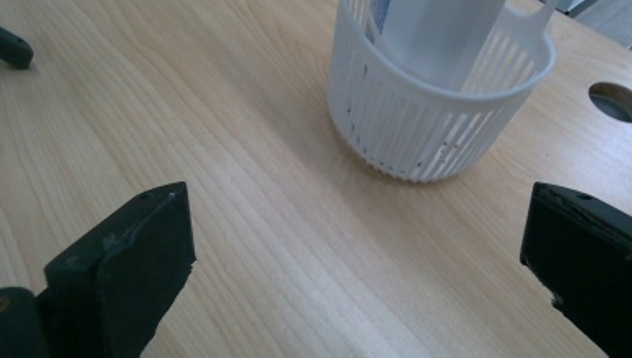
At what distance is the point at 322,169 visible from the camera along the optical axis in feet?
0.808

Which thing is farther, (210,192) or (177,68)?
(177,68)

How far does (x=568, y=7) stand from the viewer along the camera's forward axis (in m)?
1.350

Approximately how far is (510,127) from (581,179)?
6.1 centimetres

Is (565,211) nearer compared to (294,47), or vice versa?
(565,211)

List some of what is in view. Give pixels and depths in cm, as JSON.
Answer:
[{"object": "basket", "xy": [436, 117], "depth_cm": 17.7}, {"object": "bottle", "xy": [436, 18], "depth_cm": 15.5}]

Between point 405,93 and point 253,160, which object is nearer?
point 405,93

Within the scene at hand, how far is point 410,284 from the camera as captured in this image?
0.673 ft

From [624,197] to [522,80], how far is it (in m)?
0.133

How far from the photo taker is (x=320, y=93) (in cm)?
28.7

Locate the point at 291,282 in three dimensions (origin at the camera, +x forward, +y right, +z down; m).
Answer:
(0.202, -0.014, 0.058)

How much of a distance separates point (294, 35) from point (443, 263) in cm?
23.4

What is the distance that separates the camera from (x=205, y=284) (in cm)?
20.0

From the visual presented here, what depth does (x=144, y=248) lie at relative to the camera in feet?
0.231

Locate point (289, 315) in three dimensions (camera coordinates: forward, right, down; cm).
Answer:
(19.3, -1.4, 7.3)

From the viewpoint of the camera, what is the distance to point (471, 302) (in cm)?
20.1

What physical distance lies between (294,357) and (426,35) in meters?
0.170

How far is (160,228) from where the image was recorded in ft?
0.250
